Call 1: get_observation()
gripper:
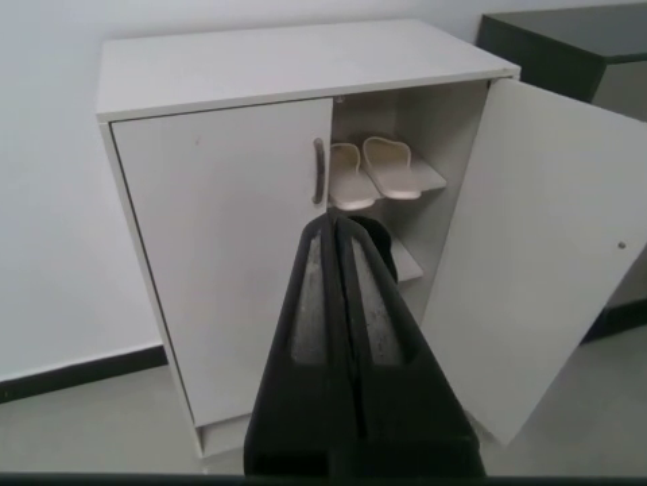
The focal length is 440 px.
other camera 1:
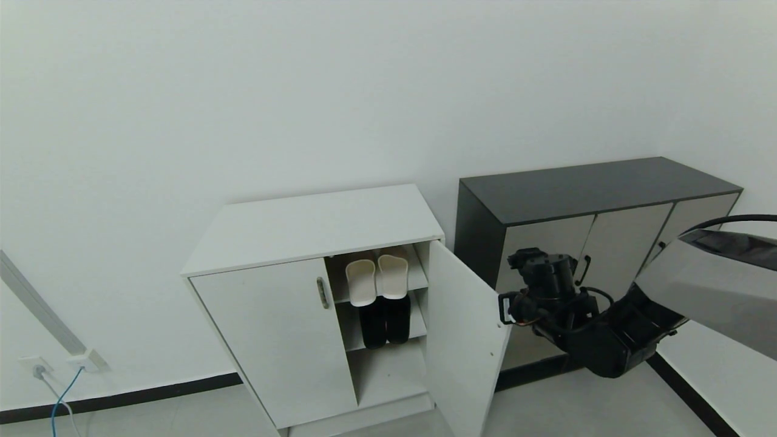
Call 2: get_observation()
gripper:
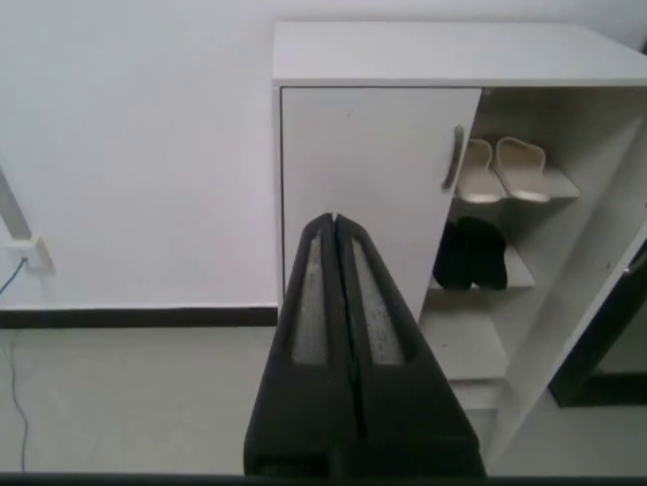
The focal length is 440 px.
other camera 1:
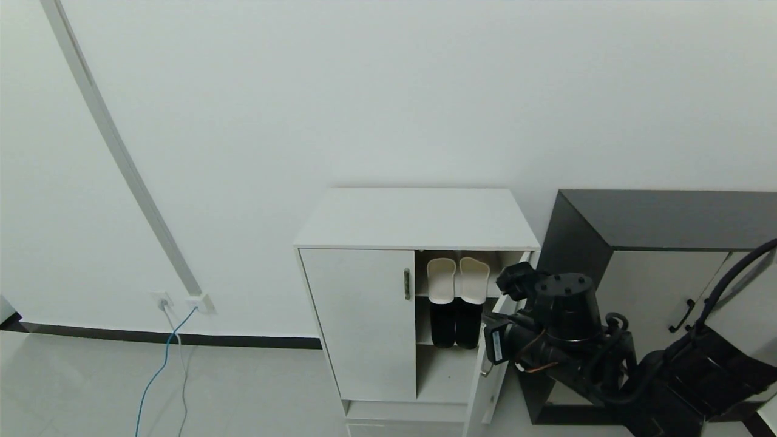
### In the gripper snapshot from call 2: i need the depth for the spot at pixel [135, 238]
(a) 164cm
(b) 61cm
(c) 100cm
c

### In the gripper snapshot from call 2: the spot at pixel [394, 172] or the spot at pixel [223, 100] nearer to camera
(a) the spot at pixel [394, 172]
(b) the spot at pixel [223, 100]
a

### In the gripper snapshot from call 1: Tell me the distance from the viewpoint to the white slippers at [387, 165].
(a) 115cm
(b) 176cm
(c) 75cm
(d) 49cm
c

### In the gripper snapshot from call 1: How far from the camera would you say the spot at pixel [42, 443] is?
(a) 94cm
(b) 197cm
a

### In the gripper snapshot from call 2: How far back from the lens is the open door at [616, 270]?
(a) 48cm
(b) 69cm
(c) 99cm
b

